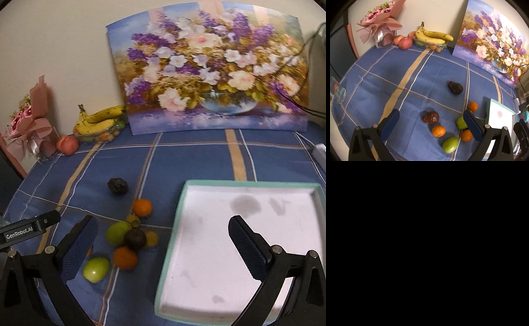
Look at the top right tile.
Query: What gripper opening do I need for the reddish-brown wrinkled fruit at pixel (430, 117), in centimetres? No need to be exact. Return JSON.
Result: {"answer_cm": 5}
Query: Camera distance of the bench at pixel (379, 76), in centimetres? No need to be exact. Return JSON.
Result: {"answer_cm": 25}
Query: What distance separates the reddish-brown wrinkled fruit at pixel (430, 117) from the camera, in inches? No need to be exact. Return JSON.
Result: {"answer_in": 7}
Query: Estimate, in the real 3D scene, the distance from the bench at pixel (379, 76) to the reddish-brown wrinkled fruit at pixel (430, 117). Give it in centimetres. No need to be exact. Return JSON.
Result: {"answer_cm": 24}
